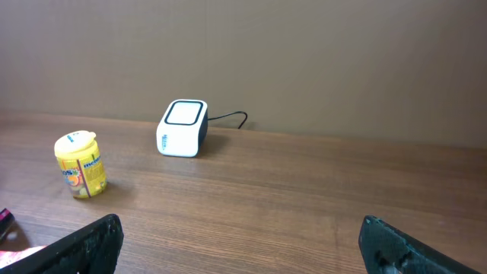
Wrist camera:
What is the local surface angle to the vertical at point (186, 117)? Approximately 70°.
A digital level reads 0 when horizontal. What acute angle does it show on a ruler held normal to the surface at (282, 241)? Approximately 90°.
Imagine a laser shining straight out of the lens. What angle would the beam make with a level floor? Approximately 25°.
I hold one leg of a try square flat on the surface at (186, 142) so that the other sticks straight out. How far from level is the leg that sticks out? Approximately 7°.
